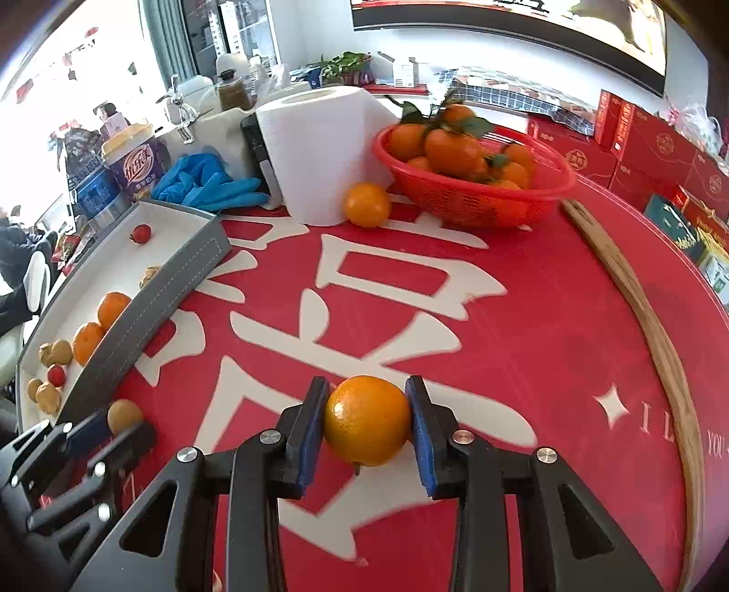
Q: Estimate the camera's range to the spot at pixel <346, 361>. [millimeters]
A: Approximately 140 mm.
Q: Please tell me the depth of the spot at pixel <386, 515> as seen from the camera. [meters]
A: Approximately 0.094 m.
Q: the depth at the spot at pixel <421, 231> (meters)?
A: Approximately 0.195 m.
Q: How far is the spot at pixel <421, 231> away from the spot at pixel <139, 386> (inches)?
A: Approximately 9.0 in.
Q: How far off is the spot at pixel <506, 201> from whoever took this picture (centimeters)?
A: Approximately 14.8 cm.
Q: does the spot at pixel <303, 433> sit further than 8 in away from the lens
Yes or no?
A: No.
